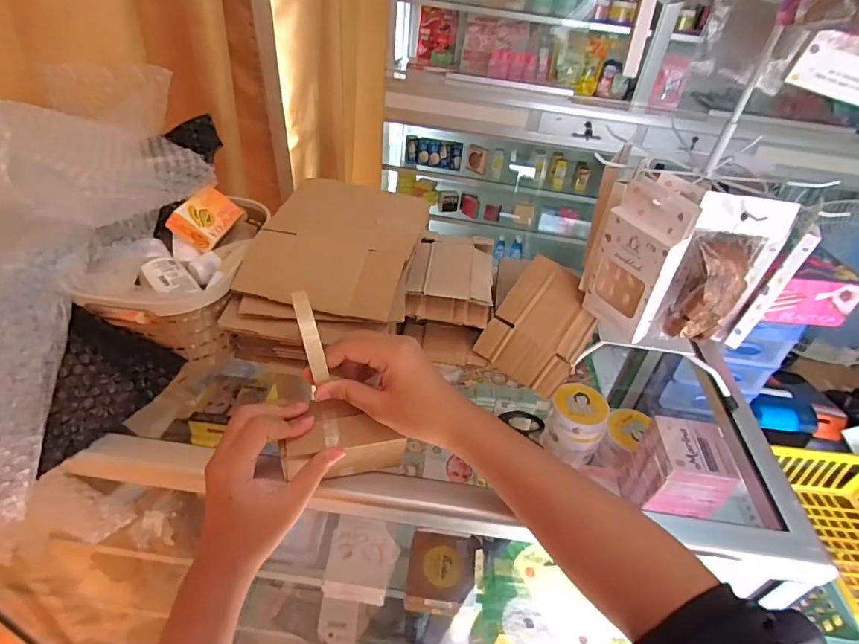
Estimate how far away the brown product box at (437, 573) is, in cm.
56.5
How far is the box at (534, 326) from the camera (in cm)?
52.6
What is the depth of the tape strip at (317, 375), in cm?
38.8
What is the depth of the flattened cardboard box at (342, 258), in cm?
51.1
